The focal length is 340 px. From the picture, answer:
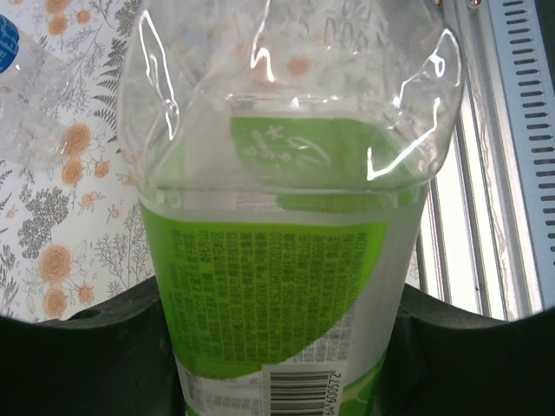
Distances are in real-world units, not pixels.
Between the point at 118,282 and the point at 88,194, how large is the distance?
110 mm

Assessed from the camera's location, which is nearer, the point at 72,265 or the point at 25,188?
the point at 72,265

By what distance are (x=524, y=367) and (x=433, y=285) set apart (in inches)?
11.01

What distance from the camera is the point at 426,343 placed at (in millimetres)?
60

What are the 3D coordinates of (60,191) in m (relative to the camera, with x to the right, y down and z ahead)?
(-0.249, -0.021, 0.392)

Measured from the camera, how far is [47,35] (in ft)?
1.474

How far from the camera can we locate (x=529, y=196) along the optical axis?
29.4 centimetres

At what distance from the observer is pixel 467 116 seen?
319 mm

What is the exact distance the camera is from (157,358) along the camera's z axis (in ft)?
0.260

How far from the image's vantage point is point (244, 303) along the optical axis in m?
0.061

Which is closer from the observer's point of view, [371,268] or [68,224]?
[371,268]

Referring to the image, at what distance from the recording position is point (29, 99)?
0.420 meters

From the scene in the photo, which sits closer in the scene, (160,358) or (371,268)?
(371,268)

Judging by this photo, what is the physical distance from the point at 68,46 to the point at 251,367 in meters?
0.515

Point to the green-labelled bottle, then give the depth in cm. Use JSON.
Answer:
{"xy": [277, 286], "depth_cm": 5.9}

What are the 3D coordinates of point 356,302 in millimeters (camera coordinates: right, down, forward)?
(15, 17, 63)

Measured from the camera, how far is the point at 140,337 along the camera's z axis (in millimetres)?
70

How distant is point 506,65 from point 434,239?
0.183m
